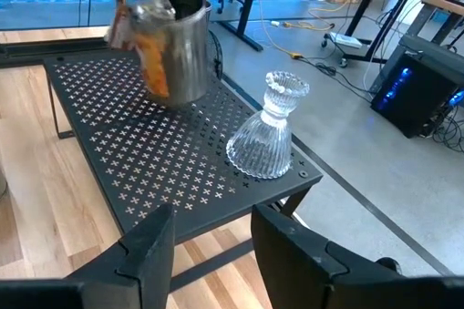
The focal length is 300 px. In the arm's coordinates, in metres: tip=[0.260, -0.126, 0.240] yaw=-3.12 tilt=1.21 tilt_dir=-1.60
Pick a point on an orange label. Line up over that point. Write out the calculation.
Orange label: pixel (152, 55)
Where the gripper would land: below the picture
Offset right in the picture: about -0.043 m
Offset up in the picture: about 0.220 m
Picture right, in the arm's axes = (cos(yaw), sin(yaw)) = (cos(-3.12), sin(-3.12)) = (-1.000, -0.022)
Picture up, in the arm's axes = (-sin(yaw), cos(yaw)) = (0.022, -1.000)
Move = offset right * picture right + offset up * picture up = -0.043 * (-1.000, -0.022) + 0.220 * (0.022, -1.000) = (0.048, -0.219) m
Target = tip + move = (0.260, -0.126) + (0.048, -0.219) = (0.308, -0.345) m
Length of the move = sqrt(0.048^2 + (-0.219)^2) = 0.224 m
Lined up before moving (within 0.02 m)? 0.224 >= 0.02, so no
